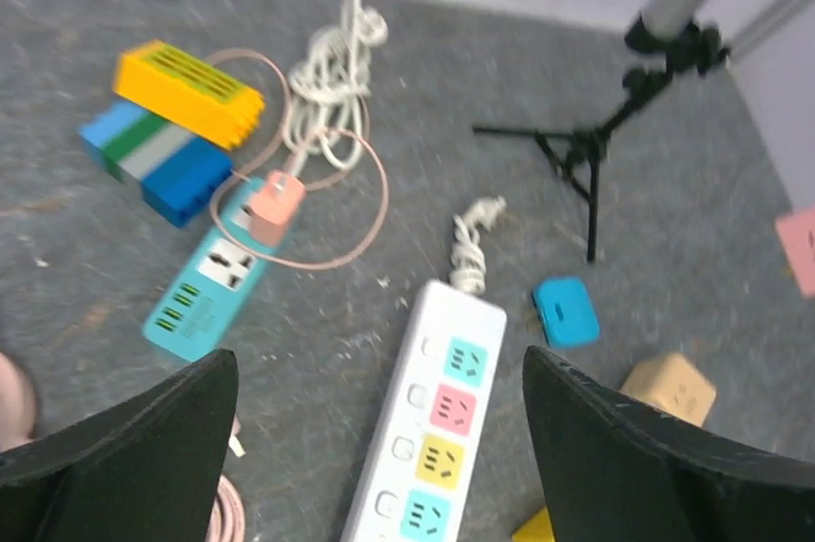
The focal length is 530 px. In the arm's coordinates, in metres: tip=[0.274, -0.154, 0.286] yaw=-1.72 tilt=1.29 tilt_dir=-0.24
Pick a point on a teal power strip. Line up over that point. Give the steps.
Teal power strip: pixel (190, 319)
Spot straight below the gripper: (267, 458)
Error right in the picture: about -0.065 m
Error up in the picture: about 0.092 m
Picture right, in the arm's axes = (cos(yaw), sin(yaw)) = (cos(-1.72), sin(-1.72)) = (-0.149, -0.989)
Picture up, in the arm's axes = (-sin(yaw), cos(yaw)) = (0.989, -0.149)
Move = error right * picture right + error up * picture up = -0.065 * (-0.149, -0.989) + 0.092 * (0.989, -0.149) = (0.101, 0.051) m
Target = tip + move = (0.274, -0.154) + (0.101, 0.051) = (0.375, -0.103) m
Length of the move = sqrt(0.101^2 + 0.051^2) = 0.113 m
Lined up before moving (within 0.02 m)? 0.113 >= 0.02, so no
